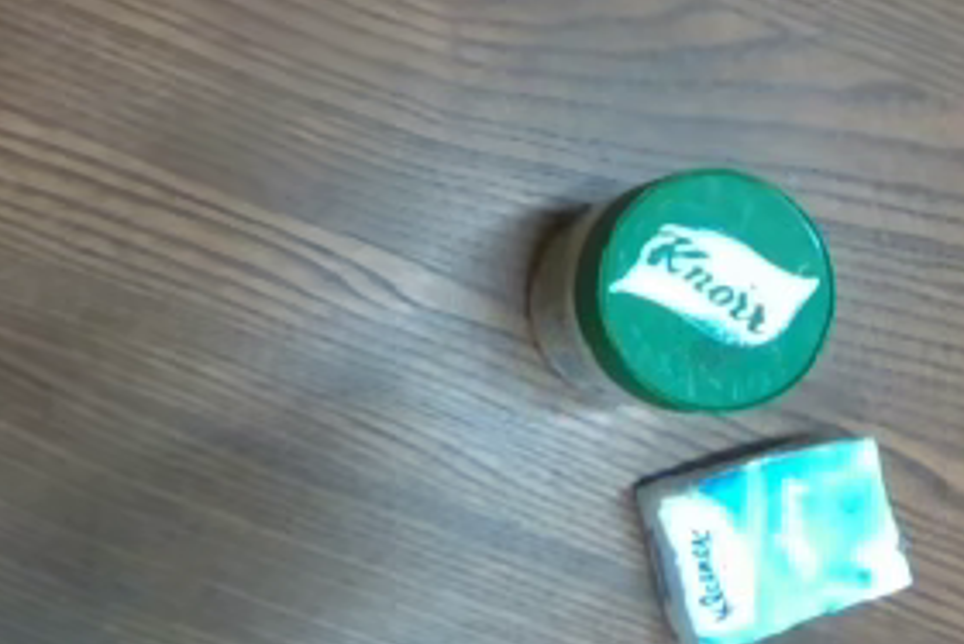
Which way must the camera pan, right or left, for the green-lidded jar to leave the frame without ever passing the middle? left
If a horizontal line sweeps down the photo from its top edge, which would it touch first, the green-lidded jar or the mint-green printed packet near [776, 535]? the green-lidded jar
